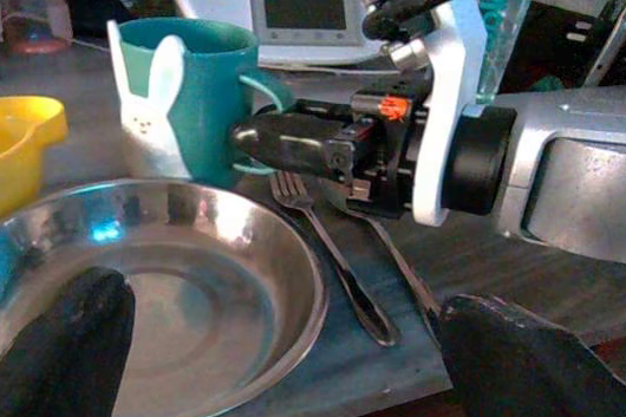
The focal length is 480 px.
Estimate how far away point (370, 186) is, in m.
0.204
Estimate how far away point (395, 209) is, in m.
0.209
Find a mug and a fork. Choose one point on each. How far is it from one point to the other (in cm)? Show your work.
Mug: at (188, 76), depth ≈ 22.9 cm
Fork: at (291, 194), depth ≈ 30.6 cm
Gap across the image ≈ 7.1 cm
Depth gap = 30.6 - 22.9 = 7.7 cm
Total distance = sqrt(gap across the image^2 + depth gap^2) = sqrt(7.1^2 + 7.7^2) = 10.5 cm
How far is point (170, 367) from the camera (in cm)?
19.9
